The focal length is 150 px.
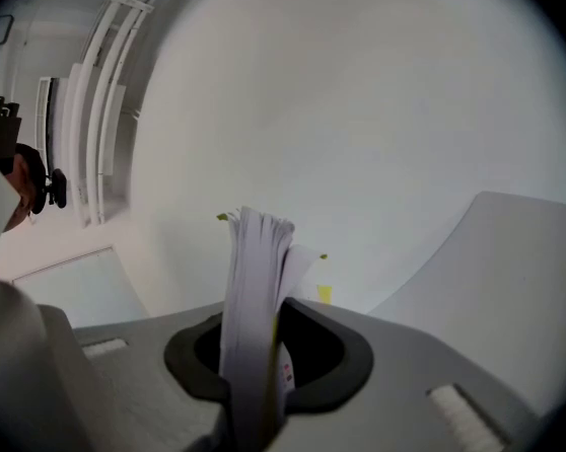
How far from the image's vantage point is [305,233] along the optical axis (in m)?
0.53

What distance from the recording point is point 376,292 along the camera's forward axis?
421 millimetres

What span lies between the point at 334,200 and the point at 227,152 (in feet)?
1.54

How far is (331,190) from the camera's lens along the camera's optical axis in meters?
0.48

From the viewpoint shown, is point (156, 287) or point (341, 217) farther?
point (156, 287)

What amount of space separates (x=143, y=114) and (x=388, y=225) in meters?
1.56

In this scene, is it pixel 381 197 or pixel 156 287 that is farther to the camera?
pixel 156 287

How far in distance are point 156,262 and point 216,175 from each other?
1001mm

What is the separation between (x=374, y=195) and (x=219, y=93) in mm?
754

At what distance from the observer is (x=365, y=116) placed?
0.38 m

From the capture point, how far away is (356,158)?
0.42m

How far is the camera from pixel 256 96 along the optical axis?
0.49 m

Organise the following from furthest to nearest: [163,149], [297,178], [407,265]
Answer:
[163,149] > [297,178] > [407,265]

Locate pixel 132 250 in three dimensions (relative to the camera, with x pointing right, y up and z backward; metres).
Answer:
(-1.341, -0.223, -1.001)

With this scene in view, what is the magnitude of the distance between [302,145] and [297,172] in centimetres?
9.6

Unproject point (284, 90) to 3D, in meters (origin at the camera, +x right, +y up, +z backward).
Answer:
(0.015, 0.496, -0.458)

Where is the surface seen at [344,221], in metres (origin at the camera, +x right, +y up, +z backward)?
(0.195, 0.015, -0.475)

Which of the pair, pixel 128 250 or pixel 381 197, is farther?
pixel 128 250

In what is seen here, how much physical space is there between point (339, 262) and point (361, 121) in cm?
44.7

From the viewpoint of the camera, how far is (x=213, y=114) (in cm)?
56.7

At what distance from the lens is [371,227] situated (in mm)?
443

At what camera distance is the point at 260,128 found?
0.52 meters

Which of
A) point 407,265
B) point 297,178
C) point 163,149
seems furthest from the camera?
point 163,149
